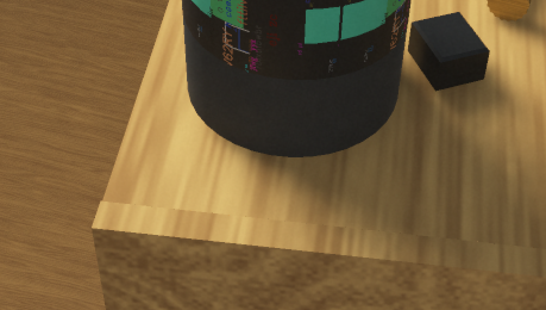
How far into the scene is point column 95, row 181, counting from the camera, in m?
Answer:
about 2.049 metres
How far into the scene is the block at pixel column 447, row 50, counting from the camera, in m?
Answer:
about 0.426 metres
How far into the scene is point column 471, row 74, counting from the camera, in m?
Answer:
about 0.435 metres
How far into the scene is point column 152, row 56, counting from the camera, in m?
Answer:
about 0.448 metres
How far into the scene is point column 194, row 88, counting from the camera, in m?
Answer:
about 0.416 metres
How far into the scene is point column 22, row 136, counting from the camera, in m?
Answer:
about 2.132 metres
